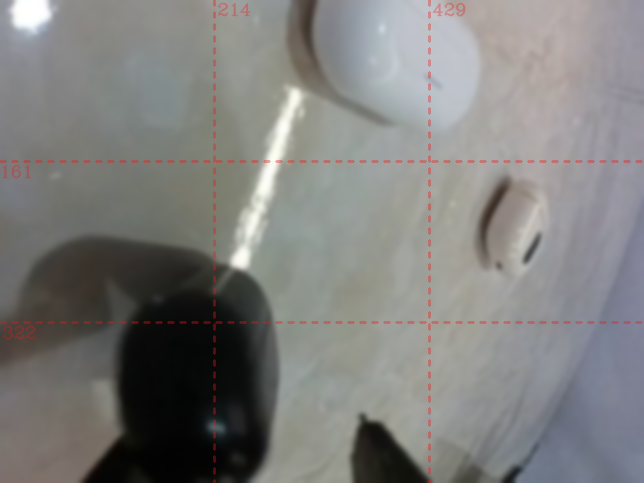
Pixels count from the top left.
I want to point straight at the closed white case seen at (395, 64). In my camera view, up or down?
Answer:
up
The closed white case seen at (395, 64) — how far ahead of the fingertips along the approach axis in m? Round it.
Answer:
0.06
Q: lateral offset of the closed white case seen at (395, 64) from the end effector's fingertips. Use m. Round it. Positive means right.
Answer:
0.04
